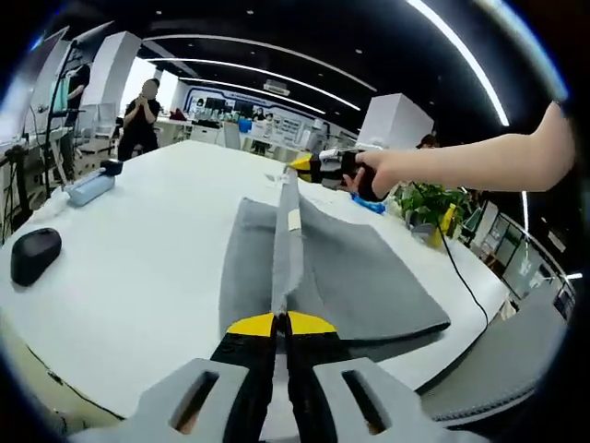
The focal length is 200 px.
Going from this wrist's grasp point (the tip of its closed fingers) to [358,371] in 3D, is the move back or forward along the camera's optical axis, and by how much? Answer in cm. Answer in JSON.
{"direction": "back", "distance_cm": 7.3}

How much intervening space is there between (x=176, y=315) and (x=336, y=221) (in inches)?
16.85

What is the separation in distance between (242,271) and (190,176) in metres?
0.35

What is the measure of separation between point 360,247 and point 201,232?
0.32 m

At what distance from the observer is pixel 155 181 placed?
362 mm

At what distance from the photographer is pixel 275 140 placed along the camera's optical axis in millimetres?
3165

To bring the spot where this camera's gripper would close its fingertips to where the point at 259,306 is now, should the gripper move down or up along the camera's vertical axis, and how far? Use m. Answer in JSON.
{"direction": "down", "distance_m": 0.034}

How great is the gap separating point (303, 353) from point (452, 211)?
0.92 m

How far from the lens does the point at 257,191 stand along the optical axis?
1.679 ft

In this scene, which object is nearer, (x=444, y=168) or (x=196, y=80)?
(x=444, y=168)

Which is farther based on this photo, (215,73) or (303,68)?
(215,73)

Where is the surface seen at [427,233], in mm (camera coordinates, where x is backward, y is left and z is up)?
(-652, -574, -38)

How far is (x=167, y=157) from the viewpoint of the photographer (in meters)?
0.55

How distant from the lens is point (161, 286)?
0.16 meters

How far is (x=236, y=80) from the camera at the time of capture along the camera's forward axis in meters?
4.83

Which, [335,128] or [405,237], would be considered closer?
[405,237]

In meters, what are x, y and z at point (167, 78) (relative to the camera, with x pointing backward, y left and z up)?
(-3.760, 3.612, 4.369)

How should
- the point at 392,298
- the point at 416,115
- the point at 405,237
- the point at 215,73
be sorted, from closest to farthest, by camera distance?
the point at 392,298
the point at 405,237
the point at 416,115
the point at 215,73

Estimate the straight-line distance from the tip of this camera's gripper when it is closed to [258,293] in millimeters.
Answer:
88

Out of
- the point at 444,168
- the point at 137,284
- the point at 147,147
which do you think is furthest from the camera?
the point at 147,147

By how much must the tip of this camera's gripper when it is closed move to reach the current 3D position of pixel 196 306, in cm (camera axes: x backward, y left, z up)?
(-3.5, 8.3, -2.7)

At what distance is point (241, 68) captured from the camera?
4054 millimetres

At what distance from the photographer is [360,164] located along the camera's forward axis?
0.994 ft

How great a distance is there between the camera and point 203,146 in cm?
90.4

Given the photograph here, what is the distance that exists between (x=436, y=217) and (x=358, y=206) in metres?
0.37

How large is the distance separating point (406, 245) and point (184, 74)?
23.391ft

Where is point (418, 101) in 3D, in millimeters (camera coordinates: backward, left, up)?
(-2618, -2598, 2420)
